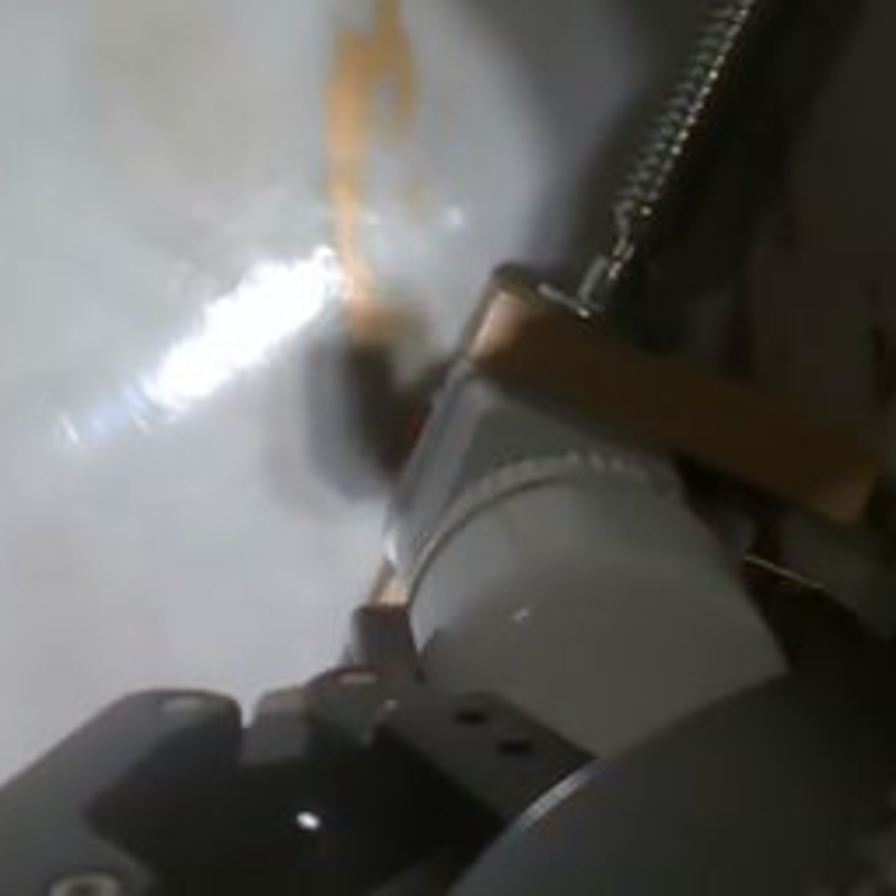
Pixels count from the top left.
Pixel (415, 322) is 0.000 m above the table.
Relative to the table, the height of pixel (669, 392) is 0.021 m.
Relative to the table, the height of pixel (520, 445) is 0.051 m.
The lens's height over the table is 0.310 m.
